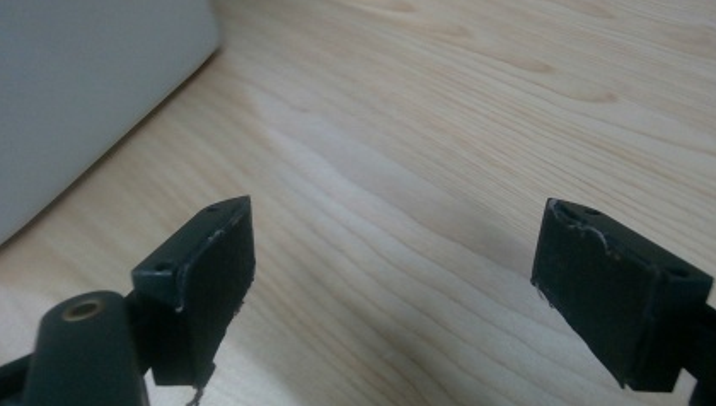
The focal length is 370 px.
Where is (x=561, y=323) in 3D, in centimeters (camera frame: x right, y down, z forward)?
(7.6, 4.5, 13.7)

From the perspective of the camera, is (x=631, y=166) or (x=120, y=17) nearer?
(x=120, y=17)

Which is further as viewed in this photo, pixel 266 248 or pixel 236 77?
pixel 236 77

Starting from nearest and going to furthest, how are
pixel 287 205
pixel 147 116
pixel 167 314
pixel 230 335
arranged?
pixel 167 314, pixel 230 335, pixel 287 205, pixel 147 116

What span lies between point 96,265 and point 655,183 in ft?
0.790

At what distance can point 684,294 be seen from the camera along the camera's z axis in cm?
6.3

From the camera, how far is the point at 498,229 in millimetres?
154

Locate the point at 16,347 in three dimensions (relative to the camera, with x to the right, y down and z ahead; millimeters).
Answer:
(-126, 53, 136)

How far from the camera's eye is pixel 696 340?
6.4 centimetres

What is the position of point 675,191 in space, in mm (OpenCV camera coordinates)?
(138, -5, 160)

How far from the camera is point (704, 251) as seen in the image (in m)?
0.148

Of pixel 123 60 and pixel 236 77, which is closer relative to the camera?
pixel 123 60

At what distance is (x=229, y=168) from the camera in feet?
0.557

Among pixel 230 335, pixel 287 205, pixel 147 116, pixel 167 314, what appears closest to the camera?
pixel 167 314

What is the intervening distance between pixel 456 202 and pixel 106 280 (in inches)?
5.79

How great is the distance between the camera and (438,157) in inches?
6.69

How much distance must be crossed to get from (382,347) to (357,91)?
0.401 feet

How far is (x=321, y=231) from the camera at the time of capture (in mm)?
155

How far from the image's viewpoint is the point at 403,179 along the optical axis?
0.542ft

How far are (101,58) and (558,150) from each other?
199 millimetres

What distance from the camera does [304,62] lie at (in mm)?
199

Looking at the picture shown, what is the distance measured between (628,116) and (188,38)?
0.215 metres

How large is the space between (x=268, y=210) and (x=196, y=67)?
90 millimetres
